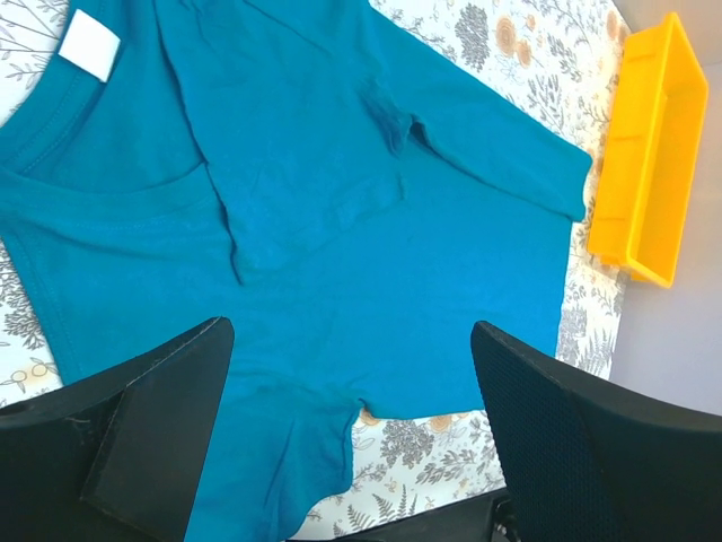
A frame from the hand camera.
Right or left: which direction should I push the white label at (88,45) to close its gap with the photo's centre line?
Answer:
right
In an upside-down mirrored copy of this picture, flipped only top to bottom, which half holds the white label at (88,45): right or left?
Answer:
left
